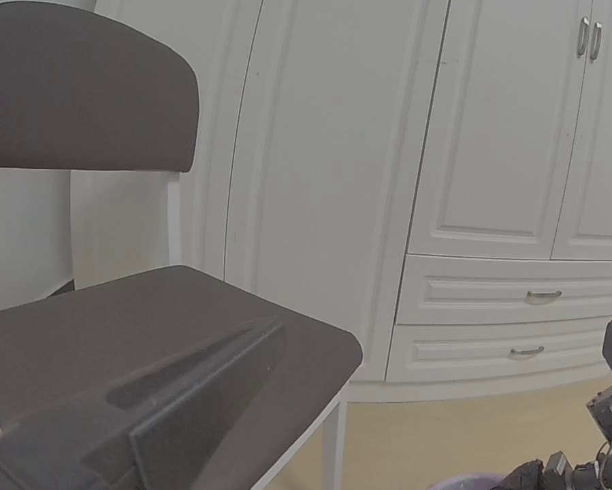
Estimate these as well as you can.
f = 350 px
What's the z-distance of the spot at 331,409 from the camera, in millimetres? The camera is 477 millimetres from the spot at 331,409.
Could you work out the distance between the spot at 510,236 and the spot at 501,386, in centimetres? It's about 48.2 centimetres.
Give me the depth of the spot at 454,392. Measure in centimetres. The camera is 94.3 centimetres from the spot at 454,392.
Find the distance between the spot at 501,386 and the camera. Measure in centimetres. It's 93.3 centimetres away.
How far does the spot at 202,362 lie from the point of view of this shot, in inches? It's 3.4 inches away.
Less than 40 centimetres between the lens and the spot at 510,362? No.
